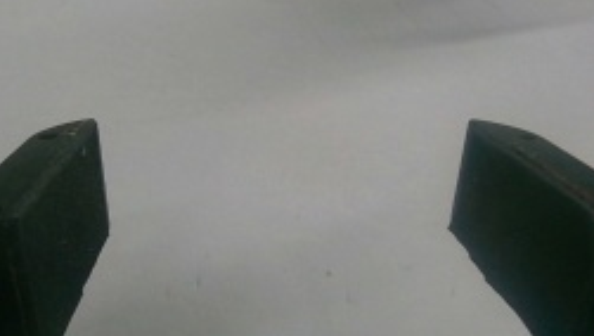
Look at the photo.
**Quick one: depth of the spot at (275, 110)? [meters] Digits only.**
0.210

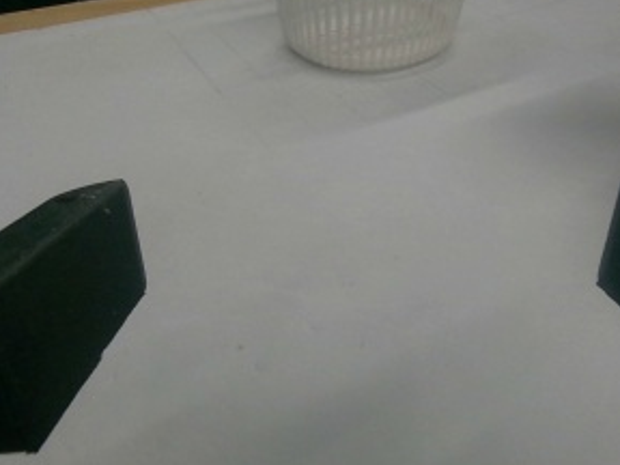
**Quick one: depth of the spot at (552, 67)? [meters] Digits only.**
0.310

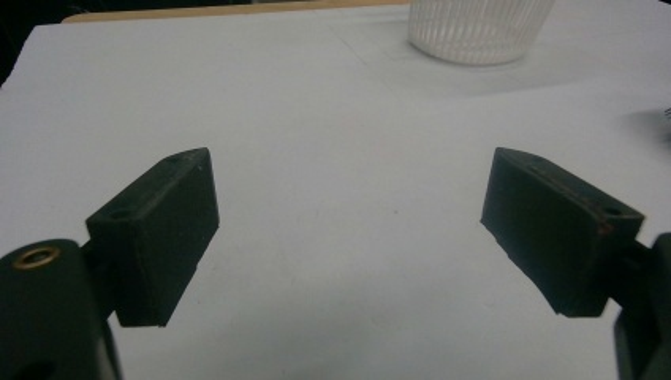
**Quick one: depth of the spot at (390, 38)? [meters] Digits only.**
0.360

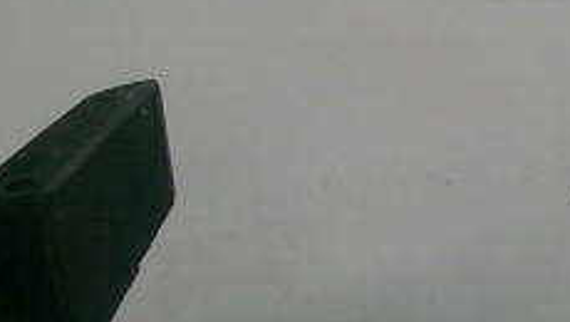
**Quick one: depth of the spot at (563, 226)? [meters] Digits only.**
0.162

